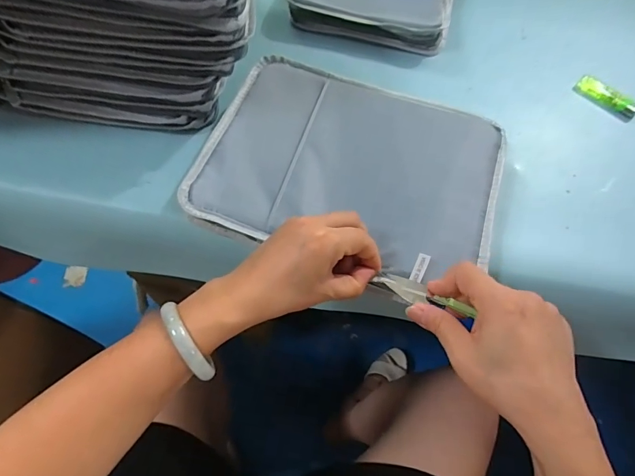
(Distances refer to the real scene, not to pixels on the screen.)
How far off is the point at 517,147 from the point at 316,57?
0.895 ft

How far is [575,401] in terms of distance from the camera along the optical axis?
9.66 inches

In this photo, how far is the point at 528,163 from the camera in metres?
0.451

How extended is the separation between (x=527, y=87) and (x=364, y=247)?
351 mm

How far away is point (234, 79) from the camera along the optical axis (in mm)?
471

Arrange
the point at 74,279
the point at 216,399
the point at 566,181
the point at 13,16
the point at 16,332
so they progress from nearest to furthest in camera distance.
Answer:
the point at 13,16
the point at 566,181
the point at 16,332
the point at 216,399
the point at 74,279

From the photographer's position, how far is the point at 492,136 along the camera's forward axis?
0.412m

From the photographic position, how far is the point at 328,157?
15.25 inches

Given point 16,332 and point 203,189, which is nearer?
point 203,189

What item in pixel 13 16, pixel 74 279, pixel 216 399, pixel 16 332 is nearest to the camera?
pixel 13 16

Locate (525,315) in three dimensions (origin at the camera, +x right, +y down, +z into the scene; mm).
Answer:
(137, 51, 260)

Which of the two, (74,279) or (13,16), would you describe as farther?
(74,279)

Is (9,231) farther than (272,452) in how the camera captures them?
No

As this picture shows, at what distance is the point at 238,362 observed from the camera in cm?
91.1

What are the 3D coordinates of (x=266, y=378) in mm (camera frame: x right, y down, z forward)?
(-119, 328, 917)

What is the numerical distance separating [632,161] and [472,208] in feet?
0.756

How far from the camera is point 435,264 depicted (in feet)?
1.164

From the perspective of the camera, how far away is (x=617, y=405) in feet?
2.976

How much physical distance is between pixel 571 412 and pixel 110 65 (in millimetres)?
476

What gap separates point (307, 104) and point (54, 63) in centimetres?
24.9

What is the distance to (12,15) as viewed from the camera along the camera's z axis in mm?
331

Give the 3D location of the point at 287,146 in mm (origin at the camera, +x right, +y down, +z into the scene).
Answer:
(-30, -92, 397)

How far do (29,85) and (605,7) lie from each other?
0.777 m
